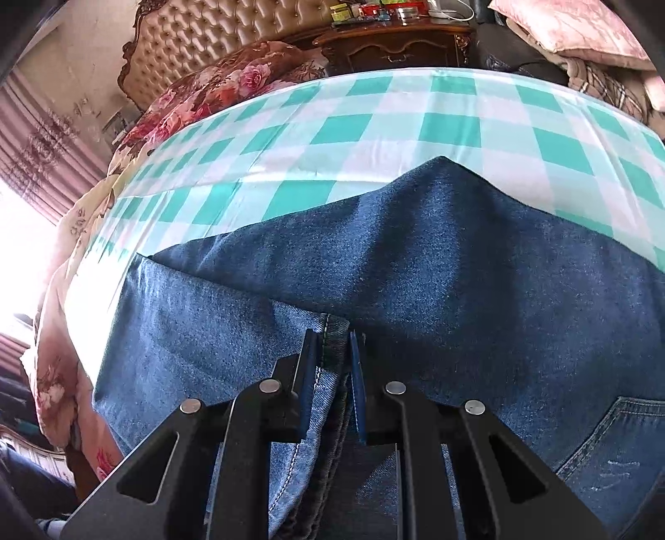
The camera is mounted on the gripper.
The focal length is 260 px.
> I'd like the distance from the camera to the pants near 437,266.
5 inches
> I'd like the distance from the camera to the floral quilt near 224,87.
27 inches
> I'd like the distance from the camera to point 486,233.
5 inches
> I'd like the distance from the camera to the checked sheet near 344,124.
10 inches
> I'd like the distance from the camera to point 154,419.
6 inches
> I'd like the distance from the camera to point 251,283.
7 inches
